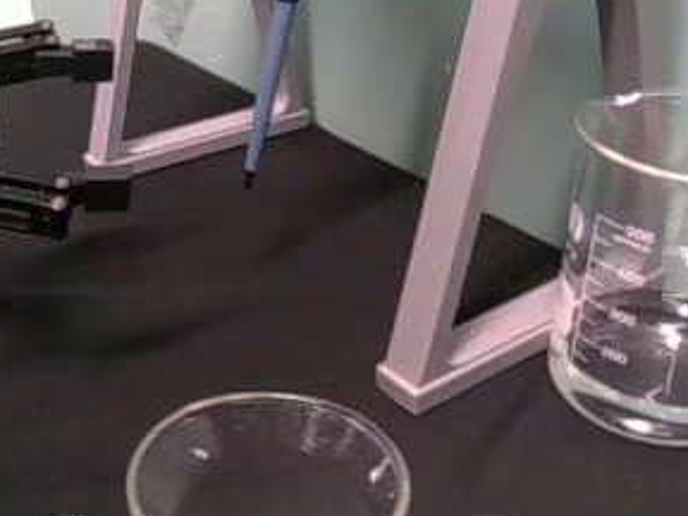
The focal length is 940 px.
Q: From where the camera stands, is point (476, 338) or point (161, 194) closer? Reply in plain English.
A: Measured from the camera, the closer of point (476, 338) and point (161, 194) is point (476, 338).
Q: Of the two, point (161, 170) and point (338, 369), which is closest to the camera? Reply in plain English.
A: When point (161, 170) and point (338, 369) are compared by distance to the camera, the closer is point (338, 369).
Q: Which is more close to camera, point (679, 99) or point (27, 149)? Reply in plain English.
A: Between point (679, 99) and point (27, 149), the one more in the foreground is point (679, 99).
Q: what depth is point (421, 34) at
Reply in plain English.
A: Relative to the camera, point (421, 34) sits at a depth of 56.4 cm.
